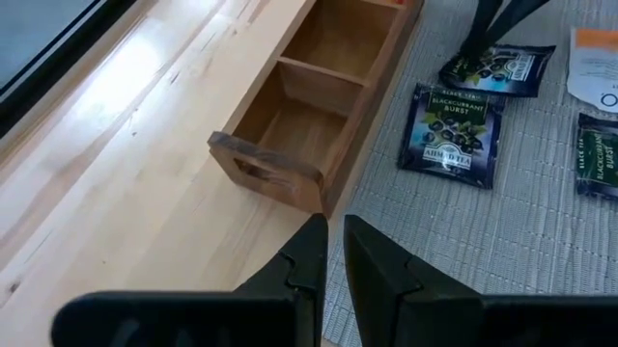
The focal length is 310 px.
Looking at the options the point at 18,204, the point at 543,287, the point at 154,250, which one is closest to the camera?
the point at 543,287

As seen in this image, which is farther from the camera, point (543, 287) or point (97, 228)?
point (97, 228)

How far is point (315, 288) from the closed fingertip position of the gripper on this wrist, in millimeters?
51

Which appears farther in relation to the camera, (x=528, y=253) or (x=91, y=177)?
(x=91, y=177)

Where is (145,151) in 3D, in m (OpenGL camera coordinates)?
(-0.138, 0.021, -0.258)

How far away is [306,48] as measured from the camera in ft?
0.86

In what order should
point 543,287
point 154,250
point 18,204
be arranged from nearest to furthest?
point 543,287 < point 154,250 < point 18,204

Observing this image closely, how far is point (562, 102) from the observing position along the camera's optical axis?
0.806ft

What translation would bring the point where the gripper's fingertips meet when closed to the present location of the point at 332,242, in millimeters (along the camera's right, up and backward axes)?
(5, -26, -103)

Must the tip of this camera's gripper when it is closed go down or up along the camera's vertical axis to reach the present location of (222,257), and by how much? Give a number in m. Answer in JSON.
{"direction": "down", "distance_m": 0.037}

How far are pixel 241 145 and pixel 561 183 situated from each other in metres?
0.22

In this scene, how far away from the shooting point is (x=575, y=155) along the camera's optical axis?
0.739 feet

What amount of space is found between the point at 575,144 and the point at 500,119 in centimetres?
5.4

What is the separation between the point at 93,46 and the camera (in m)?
0.32

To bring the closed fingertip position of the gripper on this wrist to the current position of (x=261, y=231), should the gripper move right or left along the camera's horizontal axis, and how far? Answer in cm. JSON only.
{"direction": "left", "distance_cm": 4.5}

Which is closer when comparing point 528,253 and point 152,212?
point 528,253

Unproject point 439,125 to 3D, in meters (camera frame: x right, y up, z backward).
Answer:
(0.100, 0.040, -0.243)

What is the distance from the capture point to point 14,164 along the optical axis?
0.26 metres

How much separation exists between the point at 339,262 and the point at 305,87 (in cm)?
13.6

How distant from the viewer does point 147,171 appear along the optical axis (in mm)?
250

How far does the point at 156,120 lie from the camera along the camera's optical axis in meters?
0.27

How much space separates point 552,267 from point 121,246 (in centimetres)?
29.1

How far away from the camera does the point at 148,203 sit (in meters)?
0.24

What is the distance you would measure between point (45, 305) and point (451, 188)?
11.48 inches

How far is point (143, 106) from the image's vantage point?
279mm

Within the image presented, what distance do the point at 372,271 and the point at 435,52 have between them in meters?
0.26

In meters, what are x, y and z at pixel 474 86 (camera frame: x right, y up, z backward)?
(0.134, 0.074, -0.255)
